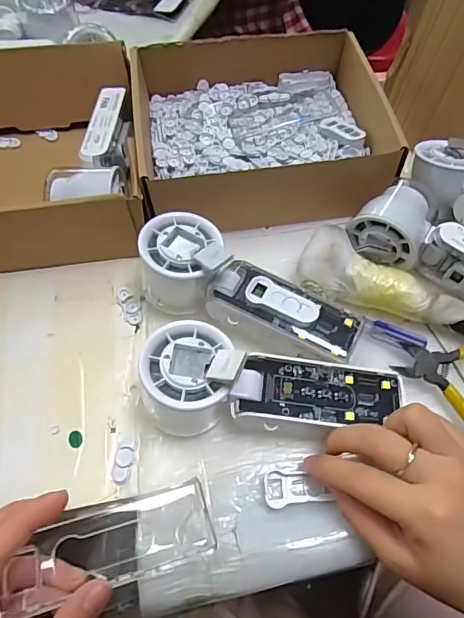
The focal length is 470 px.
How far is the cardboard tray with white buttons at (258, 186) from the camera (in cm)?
42.2
